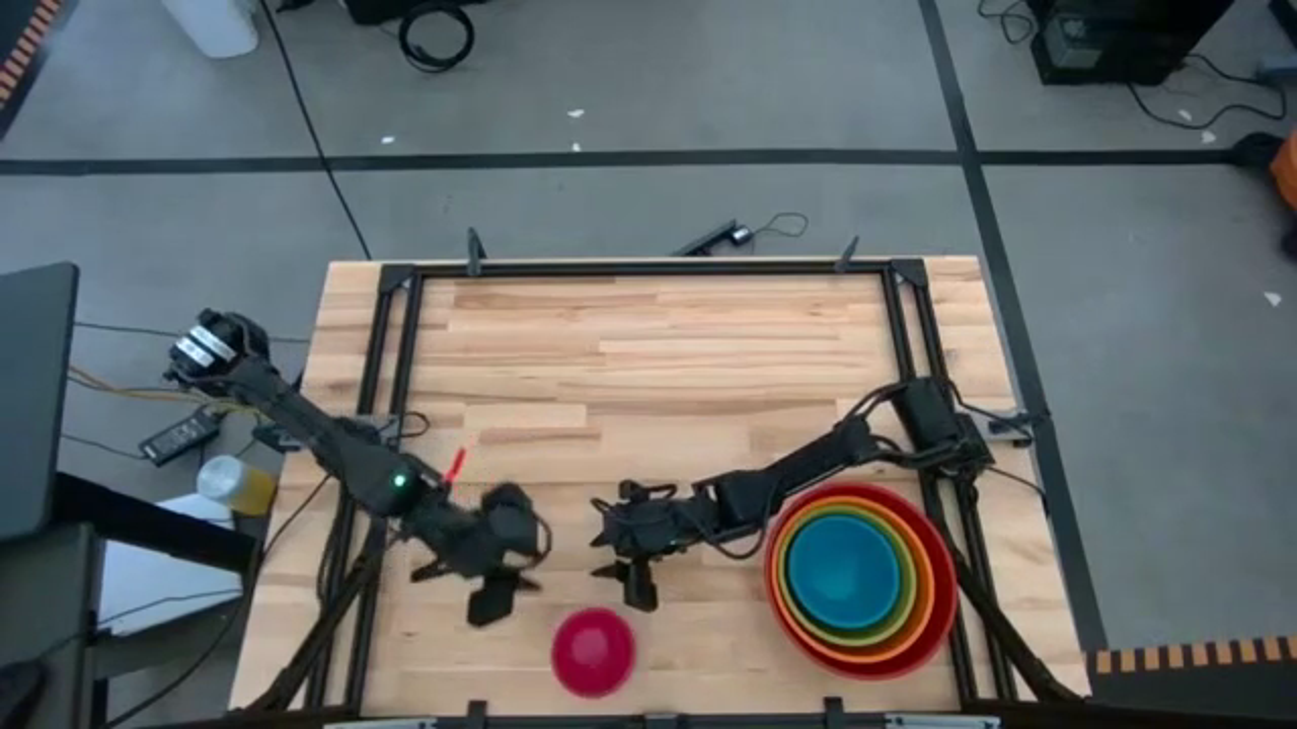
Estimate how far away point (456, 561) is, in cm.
68.1
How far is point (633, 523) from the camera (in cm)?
85.0
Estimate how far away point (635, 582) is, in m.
0.843
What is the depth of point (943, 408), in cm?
69.5
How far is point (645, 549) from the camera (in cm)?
85.4
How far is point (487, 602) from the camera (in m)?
0.754
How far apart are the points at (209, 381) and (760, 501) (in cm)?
62.1
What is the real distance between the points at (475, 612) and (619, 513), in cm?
21.1
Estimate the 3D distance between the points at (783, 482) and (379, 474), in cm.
45.7
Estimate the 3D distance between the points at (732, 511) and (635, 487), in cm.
17.4
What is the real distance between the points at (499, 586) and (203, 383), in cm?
38.7
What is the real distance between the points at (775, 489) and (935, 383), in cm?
21.7
